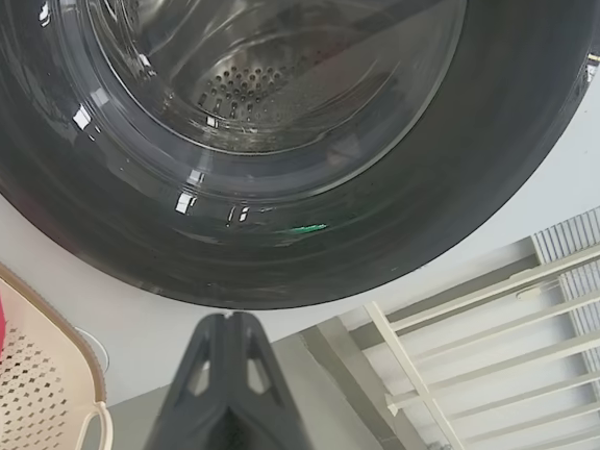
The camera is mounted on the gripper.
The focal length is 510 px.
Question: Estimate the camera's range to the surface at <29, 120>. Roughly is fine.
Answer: 40 centimetres.

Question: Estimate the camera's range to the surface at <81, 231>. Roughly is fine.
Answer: 43 centimetres.

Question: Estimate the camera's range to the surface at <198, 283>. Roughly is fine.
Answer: 47 centimetres.

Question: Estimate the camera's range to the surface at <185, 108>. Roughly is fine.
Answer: 47 centimetres.

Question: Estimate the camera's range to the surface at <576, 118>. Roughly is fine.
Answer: 45 centimetres.

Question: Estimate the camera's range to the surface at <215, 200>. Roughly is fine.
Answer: 49 centimetres.

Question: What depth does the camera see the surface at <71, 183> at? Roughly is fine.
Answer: 42 centimetres.

